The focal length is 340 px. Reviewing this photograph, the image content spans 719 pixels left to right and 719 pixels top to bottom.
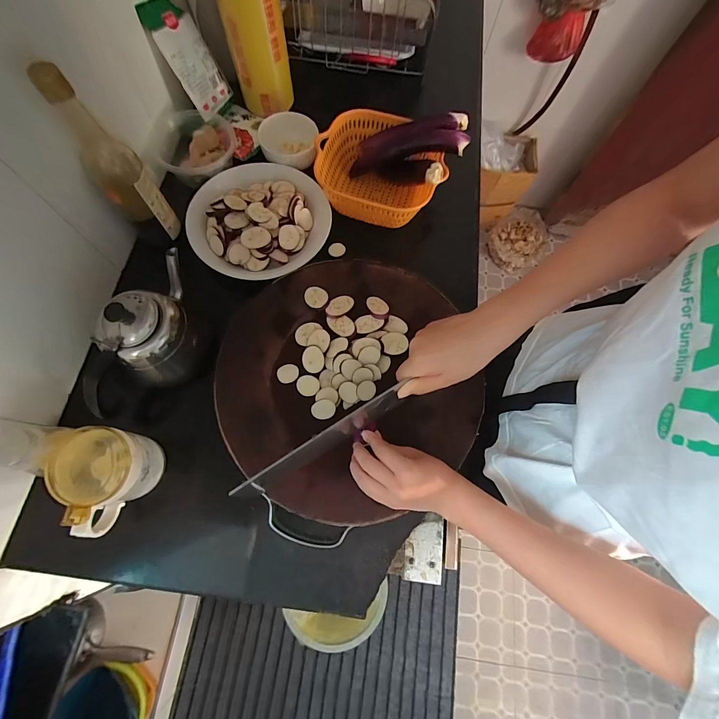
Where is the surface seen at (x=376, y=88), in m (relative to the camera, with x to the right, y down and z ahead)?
(0.037, -0.586, 0.727)

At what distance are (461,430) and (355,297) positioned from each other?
0.240m

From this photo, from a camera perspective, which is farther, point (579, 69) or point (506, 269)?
point (506, 269)

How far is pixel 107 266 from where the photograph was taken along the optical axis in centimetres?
51.4

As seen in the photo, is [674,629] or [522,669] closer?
[674,629]

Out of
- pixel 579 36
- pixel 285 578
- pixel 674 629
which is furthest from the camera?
pixel 579 36

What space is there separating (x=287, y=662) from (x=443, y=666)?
47.8 cm

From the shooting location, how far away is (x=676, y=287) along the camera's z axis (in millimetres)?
232

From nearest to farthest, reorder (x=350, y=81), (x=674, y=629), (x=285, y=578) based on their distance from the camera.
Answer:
(x=674, y=629)
(x=285, y=578)
(x=350, y=81)

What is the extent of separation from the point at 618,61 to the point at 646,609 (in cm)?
150.3

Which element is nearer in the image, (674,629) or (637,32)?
(674,629)

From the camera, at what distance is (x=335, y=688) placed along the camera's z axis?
3.355ft

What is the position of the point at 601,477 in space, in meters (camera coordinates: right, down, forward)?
(0.197, 0.097, 0.274)

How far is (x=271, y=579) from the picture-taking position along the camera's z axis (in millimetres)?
413

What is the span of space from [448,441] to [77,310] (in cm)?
57.8

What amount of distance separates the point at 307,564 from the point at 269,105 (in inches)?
30.90

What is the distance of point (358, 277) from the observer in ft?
1.664

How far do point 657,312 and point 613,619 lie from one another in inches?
9.83

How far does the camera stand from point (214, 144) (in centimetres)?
60.8

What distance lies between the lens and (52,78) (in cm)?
33.6

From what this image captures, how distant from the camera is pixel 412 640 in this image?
1.034 meters

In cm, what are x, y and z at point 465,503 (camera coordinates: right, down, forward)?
(11.6, 15.7, 36.7)

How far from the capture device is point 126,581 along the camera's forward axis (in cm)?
41.0
